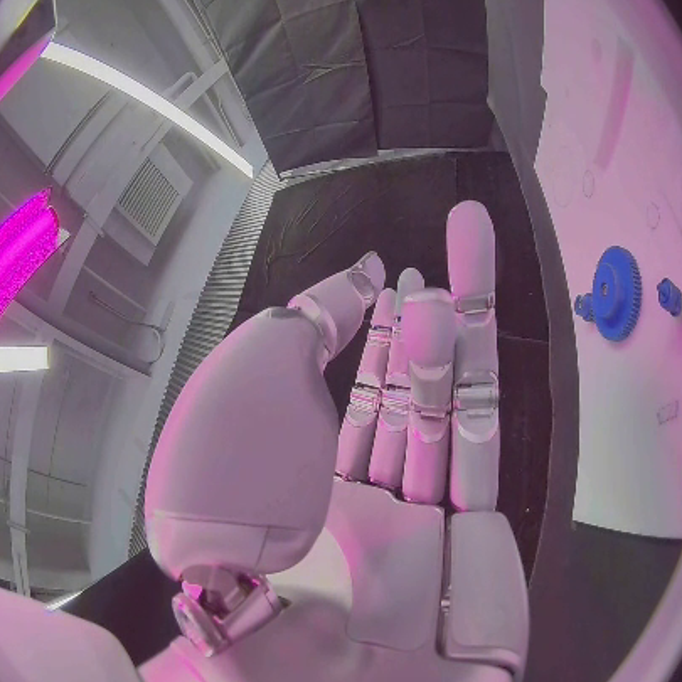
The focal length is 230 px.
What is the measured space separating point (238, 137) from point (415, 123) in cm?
227.8

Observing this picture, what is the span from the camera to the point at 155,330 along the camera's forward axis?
1262 millimetres

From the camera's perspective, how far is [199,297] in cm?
128.9

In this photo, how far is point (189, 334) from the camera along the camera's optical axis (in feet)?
3.910

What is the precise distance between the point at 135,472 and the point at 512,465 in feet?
6.010

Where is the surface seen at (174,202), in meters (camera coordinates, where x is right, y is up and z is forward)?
(-1.391, 0.956, 1.478)

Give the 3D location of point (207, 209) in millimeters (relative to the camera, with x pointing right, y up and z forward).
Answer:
(-1189, 970, 1723)

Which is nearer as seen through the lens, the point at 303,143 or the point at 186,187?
the point at 303,143

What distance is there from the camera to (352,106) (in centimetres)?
92.1

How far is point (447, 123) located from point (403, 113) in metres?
0.213

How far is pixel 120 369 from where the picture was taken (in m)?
1.069

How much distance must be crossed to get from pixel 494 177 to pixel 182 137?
8.071ft

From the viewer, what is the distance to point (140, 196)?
1185 millimetres

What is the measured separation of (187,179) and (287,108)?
122.5 cm

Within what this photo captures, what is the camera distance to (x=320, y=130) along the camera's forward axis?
1067 mm

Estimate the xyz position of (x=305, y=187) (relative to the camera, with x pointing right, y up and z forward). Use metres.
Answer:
(-0.204, 0.747, 1.258)

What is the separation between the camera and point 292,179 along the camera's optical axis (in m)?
1.364

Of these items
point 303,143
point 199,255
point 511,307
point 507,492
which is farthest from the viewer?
point 199,255

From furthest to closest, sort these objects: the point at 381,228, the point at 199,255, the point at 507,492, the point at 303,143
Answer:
1. the point at 199,255
2. the point at 303,143
3. the point at 381,228
4. the point at 507,492

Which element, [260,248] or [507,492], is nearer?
[507,492]

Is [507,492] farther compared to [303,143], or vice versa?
[303,143]

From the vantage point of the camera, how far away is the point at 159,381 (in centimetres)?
110.9

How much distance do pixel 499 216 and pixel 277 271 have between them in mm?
1015
